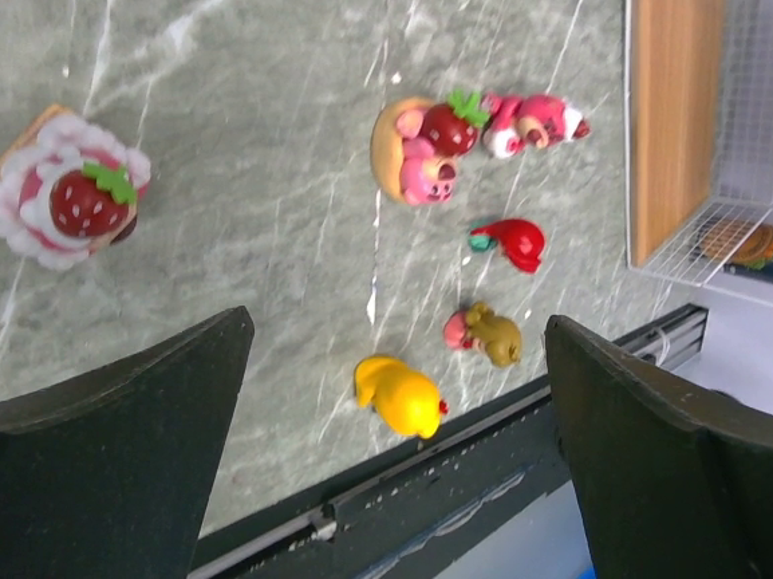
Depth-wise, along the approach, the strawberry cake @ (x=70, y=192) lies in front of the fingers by 3.0 cm.
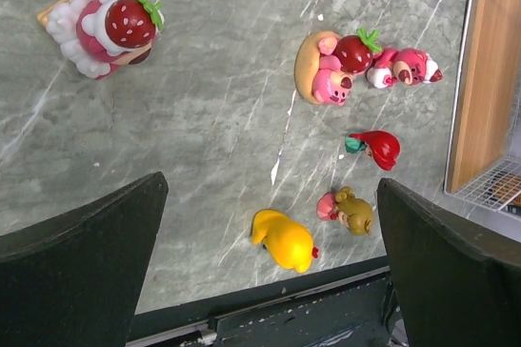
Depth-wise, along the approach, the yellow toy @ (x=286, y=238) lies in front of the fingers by 4.9 cm.
